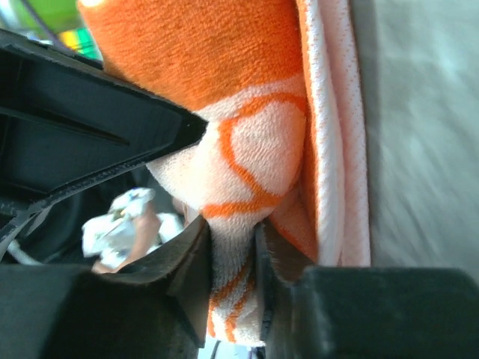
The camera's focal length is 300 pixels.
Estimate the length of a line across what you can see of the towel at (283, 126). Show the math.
True span ≈ 9.4 cm
Opposite edges: (156, 177), (360, 96)
Span in the image = sqrt((360 - 156)^2 + (177 - 96)^2) = 219 px
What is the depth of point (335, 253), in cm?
11.1
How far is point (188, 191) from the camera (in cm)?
12.7
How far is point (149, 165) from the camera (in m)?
0.139
